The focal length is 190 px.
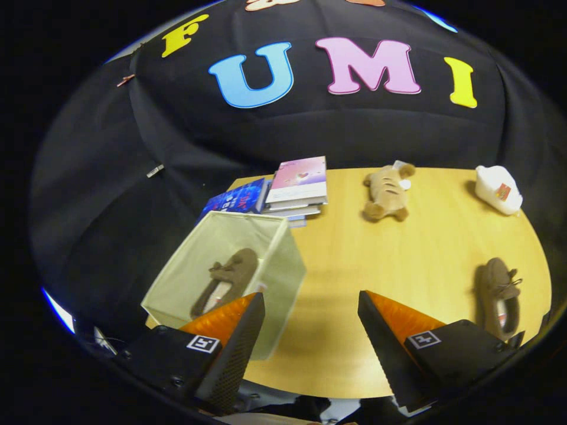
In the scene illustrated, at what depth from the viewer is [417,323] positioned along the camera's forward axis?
70 millimetres

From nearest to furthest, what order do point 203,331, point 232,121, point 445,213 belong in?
point 203,331 < point 445,213 < point 232,121

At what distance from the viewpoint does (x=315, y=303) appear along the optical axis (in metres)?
0.34

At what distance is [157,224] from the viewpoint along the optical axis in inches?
34.01

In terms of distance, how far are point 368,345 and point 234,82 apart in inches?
38.56

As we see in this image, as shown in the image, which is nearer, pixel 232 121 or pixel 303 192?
pixel 303 192

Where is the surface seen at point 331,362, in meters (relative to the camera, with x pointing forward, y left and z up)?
(0.222, -0.067, -0.290)

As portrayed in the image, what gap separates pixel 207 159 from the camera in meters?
0.92

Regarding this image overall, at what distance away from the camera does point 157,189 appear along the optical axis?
884 mm

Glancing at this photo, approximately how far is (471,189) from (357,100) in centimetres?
54.7

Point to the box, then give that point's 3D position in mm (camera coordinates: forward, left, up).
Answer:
(277, 277), at (282, 11, -114)

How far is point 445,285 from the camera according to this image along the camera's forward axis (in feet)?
0.84

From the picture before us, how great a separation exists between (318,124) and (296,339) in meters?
0.76

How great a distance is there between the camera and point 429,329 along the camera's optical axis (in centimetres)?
6.2

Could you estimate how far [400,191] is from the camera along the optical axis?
440 mm

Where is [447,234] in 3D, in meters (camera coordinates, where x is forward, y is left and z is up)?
(0.349, -0.399, -0.057)

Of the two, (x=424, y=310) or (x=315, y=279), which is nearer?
(x=424, y=310)

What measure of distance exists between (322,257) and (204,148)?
83.4cm

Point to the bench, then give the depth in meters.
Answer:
(378, 277), 0.336 meters
